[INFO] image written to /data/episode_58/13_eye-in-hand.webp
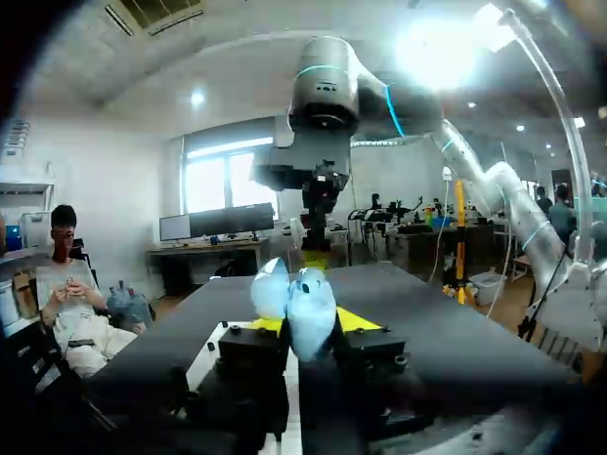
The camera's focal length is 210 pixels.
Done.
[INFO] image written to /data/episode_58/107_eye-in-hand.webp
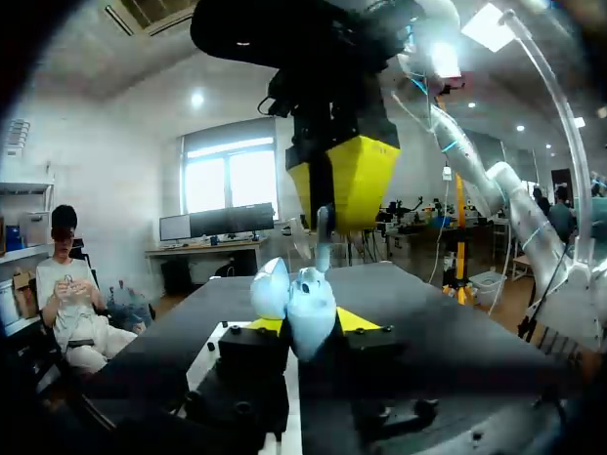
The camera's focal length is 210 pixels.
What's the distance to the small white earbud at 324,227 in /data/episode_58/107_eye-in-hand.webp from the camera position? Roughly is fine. 9 centimeters
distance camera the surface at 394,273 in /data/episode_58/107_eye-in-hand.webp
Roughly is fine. 59 centimeters
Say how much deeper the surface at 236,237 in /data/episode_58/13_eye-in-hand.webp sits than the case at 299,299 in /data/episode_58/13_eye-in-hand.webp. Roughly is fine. 232 centimeters
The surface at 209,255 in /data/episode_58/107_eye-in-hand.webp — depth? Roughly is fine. 254 centimeters
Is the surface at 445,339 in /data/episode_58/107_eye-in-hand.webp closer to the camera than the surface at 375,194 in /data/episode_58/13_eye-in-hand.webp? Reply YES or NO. YES
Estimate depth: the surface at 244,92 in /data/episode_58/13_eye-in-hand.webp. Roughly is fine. 204 centimeters
